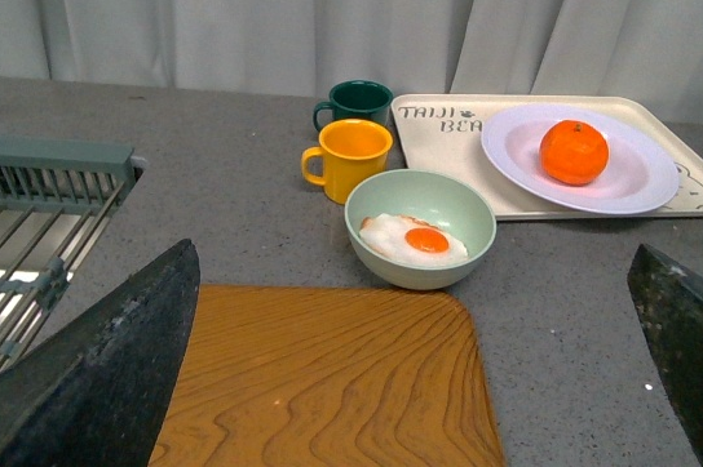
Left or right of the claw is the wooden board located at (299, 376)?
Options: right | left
left

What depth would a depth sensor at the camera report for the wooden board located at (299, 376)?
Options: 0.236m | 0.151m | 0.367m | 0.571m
0.367m

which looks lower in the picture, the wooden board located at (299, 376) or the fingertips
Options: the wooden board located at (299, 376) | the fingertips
the wooden board located at (299, 376)

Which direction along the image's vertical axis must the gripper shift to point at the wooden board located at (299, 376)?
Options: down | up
down

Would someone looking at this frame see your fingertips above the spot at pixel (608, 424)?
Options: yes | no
yes

